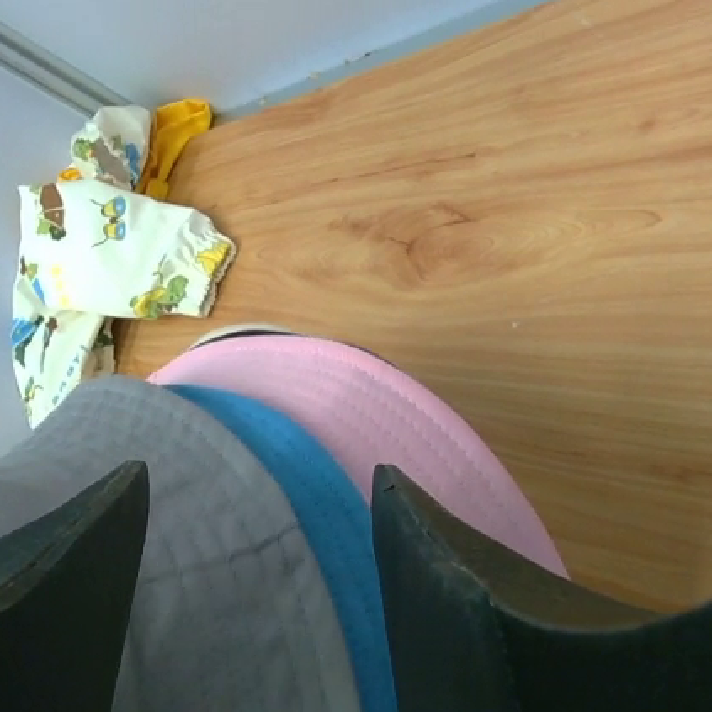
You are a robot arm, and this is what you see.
If a waterline drawn on the image rose steadily from its bottom edge, which of the grey hat at x=236, y=697 or the pink brim would it reach first? Return JSON. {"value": "the grey hat"}
If you kept only the pixel columns with index below width / 2, would the grey hat at x=236, y=697 still be visible? Return JSON. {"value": "yes"}
Numbering the items starting from the image's left edge, which gets number 1, the grey hat at x=236, y=697 or the pink brim? Return JSON. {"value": "the grey hat"}
If the photo were flipped upside down, which of the blue hat at x=330, y=509 or the grey hat at x=236, y=697 would end up nearer the bottom edge? Return JSON. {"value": "the blue hat"}
